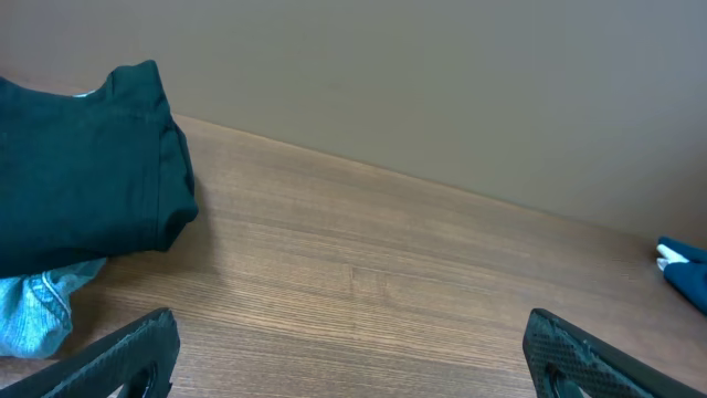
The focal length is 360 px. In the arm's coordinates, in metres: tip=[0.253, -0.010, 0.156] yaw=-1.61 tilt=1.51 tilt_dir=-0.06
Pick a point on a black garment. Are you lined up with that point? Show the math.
Black garment: pixel (76, 166)
Spot straight below the gripper: below the image
Error right in the image: about -0.184 m
Error up in the image: about 0.173 m
Image right, in the arm's axes = (cos(yaw), sin(yaw)) = (cos(-1.61), sin(-1.61)) = (-0.039, -0.999)
Image up, in the arm's axes = (-sin(yaw), cos(yaw)) = (0.999, -0.039)
Move = error right * image right + error up * image up = -0.184 * (-0.039, -0.999) + 0.173 * (0.999, -0.039) = (0.180, 0.177) m
New position = tip + move = (0.253, -0.010) + (0.180, 0.177) = (0.433, 0.167) m
Length of the move = sqrt(0.180^2 + 0.177^2) = 0.252 m
Lined up (within 0.02 m)? 0.252 >= 0.02, so no
